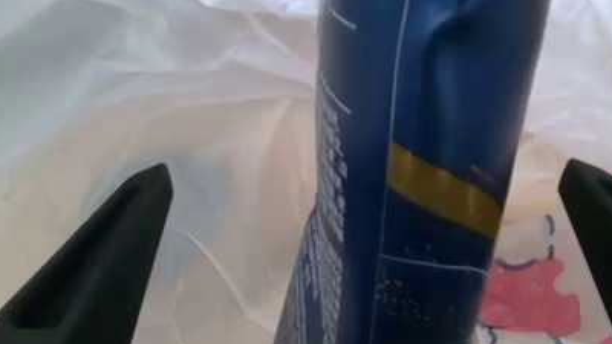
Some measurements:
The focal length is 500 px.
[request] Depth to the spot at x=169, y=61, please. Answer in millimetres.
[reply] 159
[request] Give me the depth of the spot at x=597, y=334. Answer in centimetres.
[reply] 17.4
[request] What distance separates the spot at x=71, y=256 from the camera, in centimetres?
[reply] 8.9
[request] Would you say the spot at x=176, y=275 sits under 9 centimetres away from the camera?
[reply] no
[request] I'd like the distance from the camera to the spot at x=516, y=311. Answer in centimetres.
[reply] 18.3
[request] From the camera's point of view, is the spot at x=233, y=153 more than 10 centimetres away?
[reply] yes
